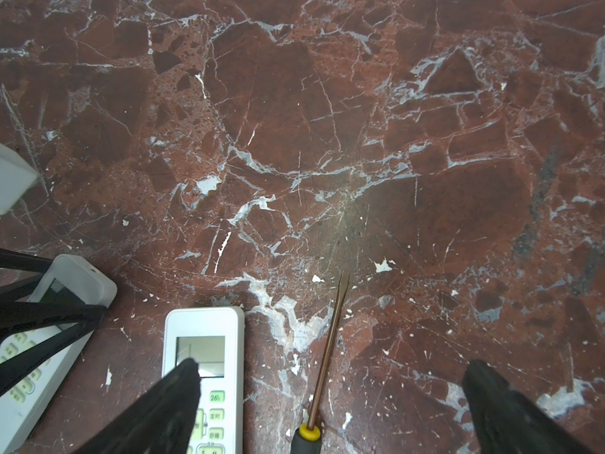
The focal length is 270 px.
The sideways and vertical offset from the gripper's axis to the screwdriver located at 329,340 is 0.2 cm right and 6.9 cm down.
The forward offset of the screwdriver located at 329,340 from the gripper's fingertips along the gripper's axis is 7.1 cm.
